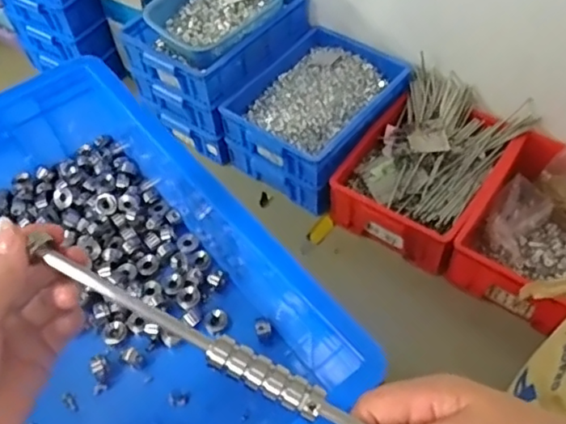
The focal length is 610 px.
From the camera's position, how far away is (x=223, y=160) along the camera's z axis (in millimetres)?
1639

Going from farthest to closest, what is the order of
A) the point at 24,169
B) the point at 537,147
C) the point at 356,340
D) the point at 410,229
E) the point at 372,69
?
1. the point at 372,69
2. the point at 537,147
3. the point at 410,229
4. the point at 24,169
5. the point at 356,340

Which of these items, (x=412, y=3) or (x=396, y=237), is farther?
(x=412, y=3)

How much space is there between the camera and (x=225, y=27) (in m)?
1.548

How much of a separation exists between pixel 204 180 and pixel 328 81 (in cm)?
119.3

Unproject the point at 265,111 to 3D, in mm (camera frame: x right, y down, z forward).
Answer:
(-44, -254, 1526)

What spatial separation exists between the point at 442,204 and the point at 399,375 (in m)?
0.422

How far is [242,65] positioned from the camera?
1569 millimetres

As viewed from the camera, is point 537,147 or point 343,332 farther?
point 537,147

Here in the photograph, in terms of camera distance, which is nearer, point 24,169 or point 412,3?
point 24,169

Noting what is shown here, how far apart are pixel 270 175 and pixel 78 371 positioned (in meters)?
1.108

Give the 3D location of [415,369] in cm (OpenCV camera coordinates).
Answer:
(31.7, 37.7, 145.1)

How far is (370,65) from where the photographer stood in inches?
65.50

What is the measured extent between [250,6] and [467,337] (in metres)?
0.997

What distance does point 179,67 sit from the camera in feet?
4.852

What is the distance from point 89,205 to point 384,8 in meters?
1.436

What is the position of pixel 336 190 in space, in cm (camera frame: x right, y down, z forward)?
(12.7, -5.0, 142.6)

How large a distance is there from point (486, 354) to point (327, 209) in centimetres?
50.0

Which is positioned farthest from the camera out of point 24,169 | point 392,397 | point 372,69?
point 372,69

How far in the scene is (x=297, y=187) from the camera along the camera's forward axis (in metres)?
1.492

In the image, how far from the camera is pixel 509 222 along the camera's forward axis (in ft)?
4.823

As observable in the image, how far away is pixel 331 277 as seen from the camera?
4.947 feet

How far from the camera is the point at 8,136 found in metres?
0.564
